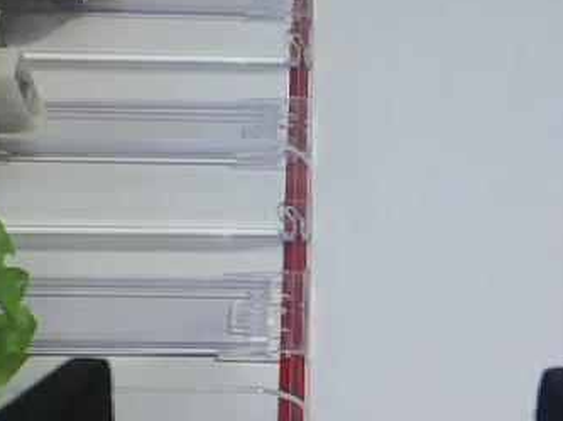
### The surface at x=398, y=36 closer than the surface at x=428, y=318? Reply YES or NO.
NO

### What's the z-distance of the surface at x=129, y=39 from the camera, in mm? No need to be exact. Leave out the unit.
453

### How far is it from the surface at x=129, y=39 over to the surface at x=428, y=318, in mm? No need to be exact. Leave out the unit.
228

